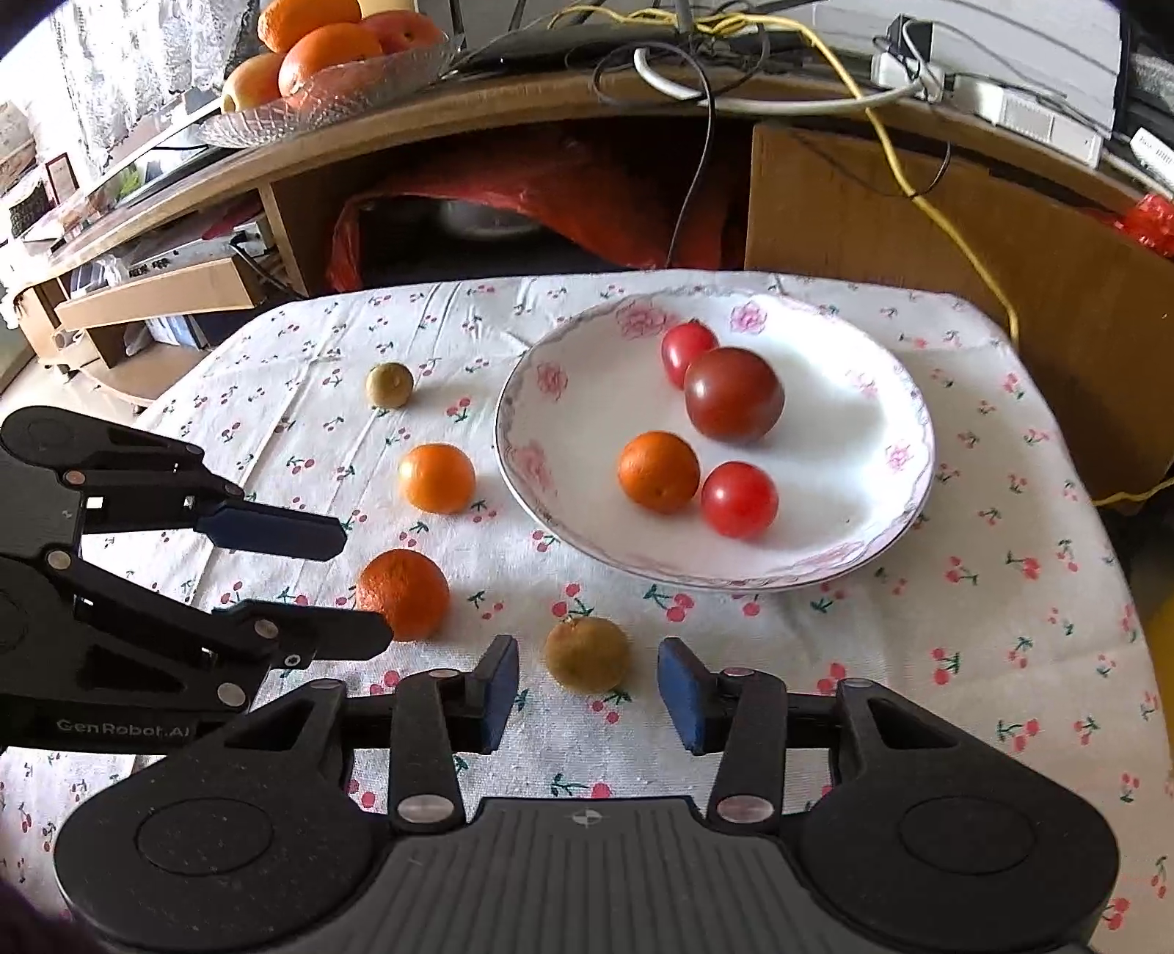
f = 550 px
In the real scene, the brown fruit @ column 585, row 654 and the white floral plate @ column 845, row 455 are separated by 5.2 inches, point to point.
Side to side, the width of the brown fruit @ column 585, row 654 is about 1.0 inches.
Going straight from the tangerine @ column 401, row 584 to the cherry-print cloth @ column 996, row 614 covers 8.4 inches.
